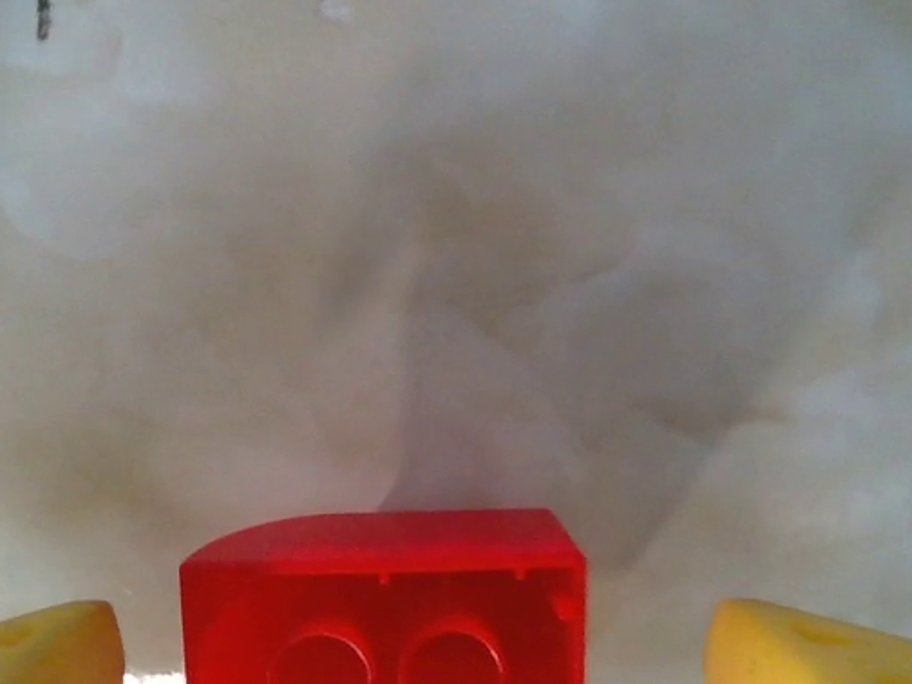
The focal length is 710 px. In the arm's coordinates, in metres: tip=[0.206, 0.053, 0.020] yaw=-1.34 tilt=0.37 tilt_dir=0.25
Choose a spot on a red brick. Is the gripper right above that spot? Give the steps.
Red brick: pixel (384, 650)
Where the gripper would land: (415, 636)
Offset right in the image ≈ -0.004 m
Offset up in the image ≈ 0.002 m
Image right, in the arm's axes = (cos(yaw), sin(yaw)) = (cos(-1.34), sin(-1.34)) = (0.229, -0.973)
Image up, in the arm's axes = (-sin(yaw), cos(yaw)) = (0.973, 0.229)
Move = offset right × image right + offset up × image up = -0.004 × (0.229, -0.973) + 0.002 × (0.973, 0.229) = (0.001, 0.004) m
Target = tip + move = (0.206, 0.053) + (0.001, 0.004) = (0.207, 0.057) m
Distance to move = √(0.001² + 0.004²) = 0.004 m
Lined up (within 0.02 m)? 0.004 < 0.02, so yes
